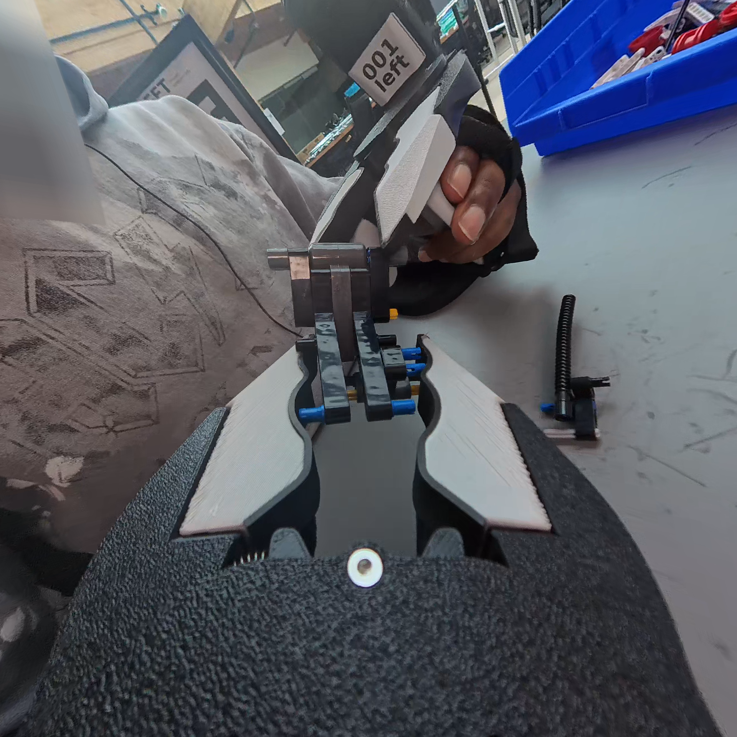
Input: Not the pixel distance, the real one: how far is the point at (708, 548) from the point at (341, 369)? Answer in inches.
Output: Roughly 5.6 in.
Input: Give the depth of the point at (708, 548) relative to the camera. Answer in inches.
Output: Roughly 4.2 in.
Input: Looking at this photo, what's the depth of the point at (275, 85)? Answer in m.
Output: Roughly 4.975 m.
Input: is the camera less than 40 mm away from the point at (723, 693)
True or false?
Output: False.
